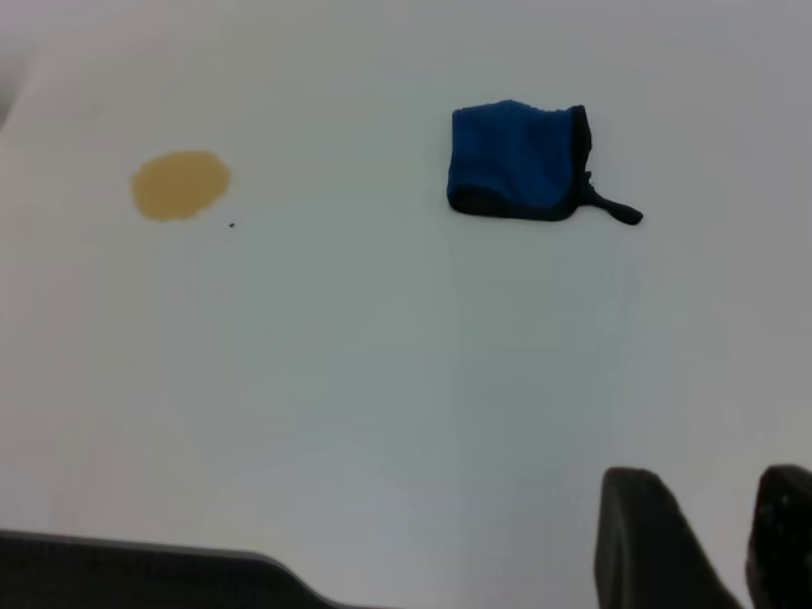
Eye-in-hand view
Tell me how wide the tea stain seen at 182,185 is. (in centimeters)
7.8 centimeters
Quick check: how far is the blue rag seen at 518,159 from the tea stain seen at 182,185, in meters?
0.269 meters
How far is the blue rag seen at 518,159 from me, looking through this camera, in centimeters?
61.3 centimeters
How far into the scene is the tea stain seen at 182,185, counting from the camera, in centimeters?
61.9 centimeters
